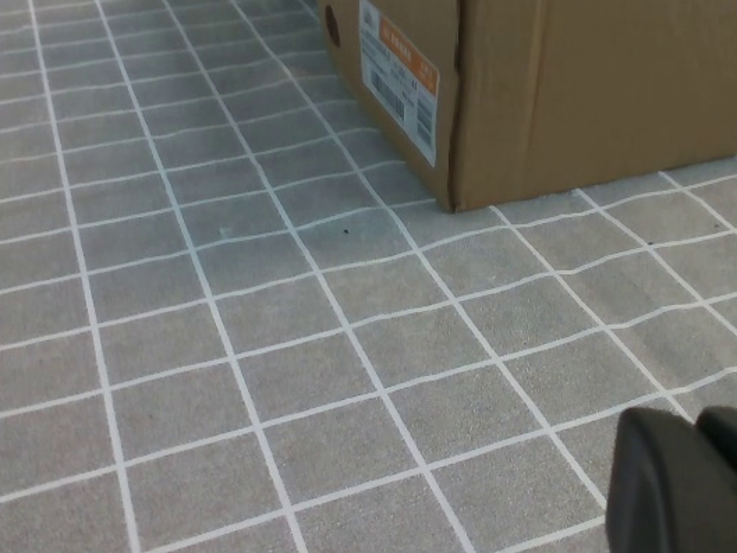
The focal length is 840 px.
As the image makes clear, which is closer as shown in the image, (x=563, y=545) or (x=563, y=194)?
(x=563, y=545)

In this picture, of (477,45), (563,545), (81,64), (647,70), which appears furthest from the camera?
(81,64)

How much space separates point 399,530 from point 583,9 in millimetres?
231

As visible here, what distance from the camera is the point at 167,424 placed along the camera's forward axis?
301mm

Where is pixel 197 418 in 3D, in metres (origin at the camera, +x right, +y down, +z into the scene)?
(-0.062, 0.051, 0.304)

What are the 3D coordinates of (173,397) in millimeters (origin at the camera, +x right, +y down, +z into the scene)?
(-72, 45, 312)

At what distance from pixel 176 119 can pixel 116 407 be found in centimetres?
23.2

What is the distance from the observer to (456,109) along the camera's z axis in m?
0.375

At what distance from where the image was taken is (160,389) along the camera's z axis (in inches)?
12.42

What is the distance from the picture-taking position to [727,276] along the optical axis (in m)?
0.368

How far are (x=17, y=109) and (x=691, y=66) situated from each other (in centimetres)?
37.2

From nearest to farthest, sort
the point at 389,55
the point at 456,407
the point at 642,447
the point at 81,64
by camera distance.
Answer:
the point at 642,447 → the point at 456,407 → the point at 389,55 → the point at 81,64

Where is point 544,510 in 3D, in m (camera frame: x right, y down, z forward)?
(0.056, 0.075, 0.271)

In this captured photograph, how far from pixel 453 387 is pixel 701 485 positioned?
22.8 cm

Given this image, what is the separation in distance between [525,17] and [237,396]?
0.195 meters

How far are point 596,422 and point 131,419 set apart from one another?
0.166 metres

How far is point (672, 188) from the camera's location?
1.397ft

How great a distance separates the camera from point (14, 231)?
15.75 inches

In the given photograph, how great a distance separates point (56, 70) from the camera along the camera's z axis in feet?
1.804

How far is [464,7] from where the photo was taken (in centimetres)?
35.2

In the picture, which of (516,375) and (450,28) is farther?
(450,28)

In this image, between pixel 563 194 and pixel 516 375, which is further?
pixel 563 194

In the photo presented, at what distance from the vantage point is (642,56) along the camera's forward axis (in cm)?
38.9
